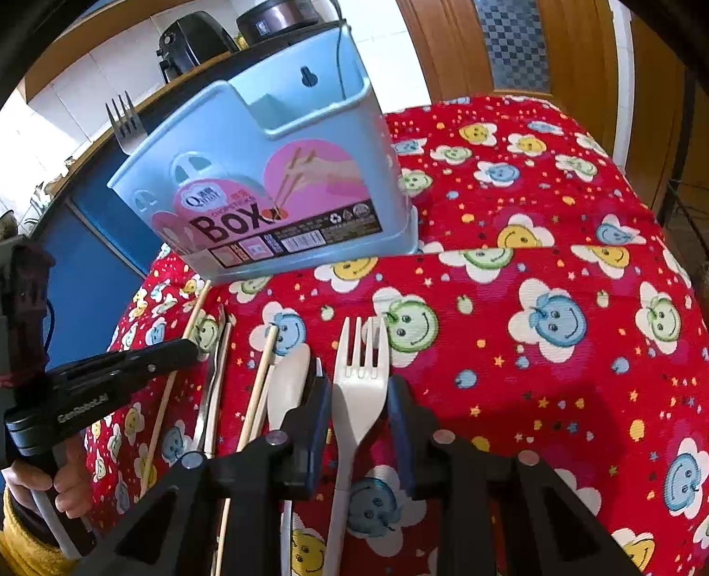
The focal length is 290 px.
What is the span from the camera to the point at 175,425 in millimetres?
158

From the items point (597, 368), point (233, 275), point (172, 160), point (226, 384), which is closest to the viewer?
point (597, 368)

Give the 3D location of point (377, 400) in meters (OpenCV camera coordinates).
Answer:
(0.010, 0.049, 0.117)

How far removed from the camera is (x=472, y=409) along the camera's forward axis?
0.340ft

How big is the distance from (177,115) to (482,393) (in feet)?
0.627

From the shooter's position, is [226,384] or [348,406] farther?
[226,384]

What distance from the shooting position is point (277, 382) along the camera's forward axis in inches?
5.61

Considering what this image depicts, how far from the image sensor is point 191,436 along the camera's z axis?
0.148 m

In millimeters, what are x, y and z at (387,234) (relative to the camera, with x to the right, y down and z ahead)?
(19, -31, 165)

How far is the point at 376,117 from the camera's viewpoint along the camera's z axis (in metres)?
0.125

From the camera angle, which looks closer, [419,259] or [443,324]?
[443,324]

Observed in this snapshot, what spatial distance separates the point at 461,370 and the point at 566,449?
60 mm

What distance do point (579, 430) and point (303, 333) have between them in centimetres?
14.8

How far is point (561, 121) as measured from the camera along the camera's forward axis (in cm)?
20.4

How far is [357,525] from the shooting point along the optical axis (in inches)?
3.50

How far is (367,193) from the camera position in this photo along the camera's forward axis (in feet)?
0.465

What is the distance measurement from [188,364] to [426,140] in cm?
29.3

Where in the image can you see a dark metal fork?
(125, 125)
